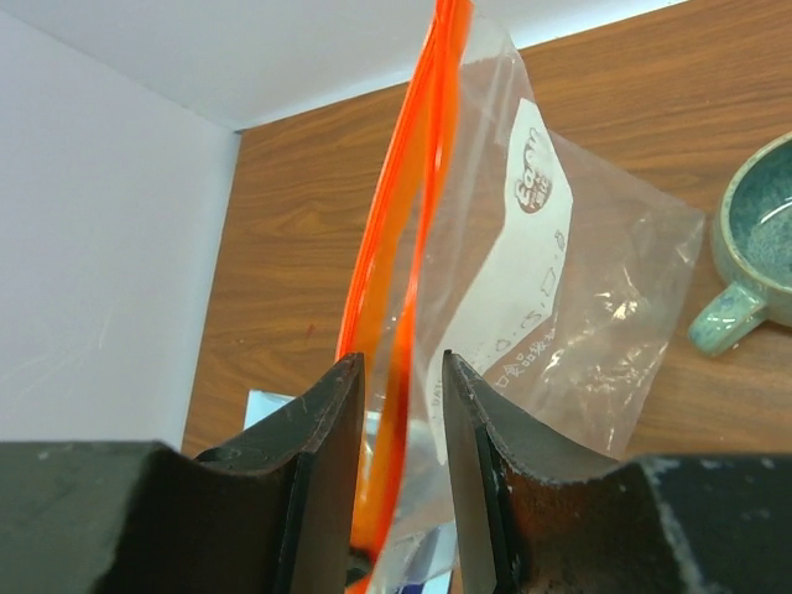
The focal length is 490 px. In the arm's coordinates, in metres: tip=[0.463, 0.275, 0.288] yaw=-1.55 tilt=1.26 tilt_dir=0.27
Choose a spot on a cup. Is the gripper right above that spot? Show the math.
Cup: at (751, 228)
Spot straight below the gripper: (401, 363)
Error right in the picture ≈ 0.095 m
Error up in the picture ≈ 0.113 m
Picture right, in the arm's axes = (cos(yaw), sin(yaw)) = (cos(-1.55), sin(-1.55)) = (0.021, -1.000)
Picture up, in the arm's axes = (-sin(yaw), cos(yaw)) = (1.000, 0.021)
Move = error right × picture right + error up × picture up = 0.095 × (0.021, -1.000) + 0.113 × (1.000, 0.021) = (0.115, -0.093) m
Goal = tip + move = (0.463, 0.275) + (0.115, -0.093) = (0.578, 0.182) m
Length of the move = √(0.115² + (-0.093)²) = 0.148 m
Lined up (within 0.02 m)? 0.148 ≥ 0.02, so no
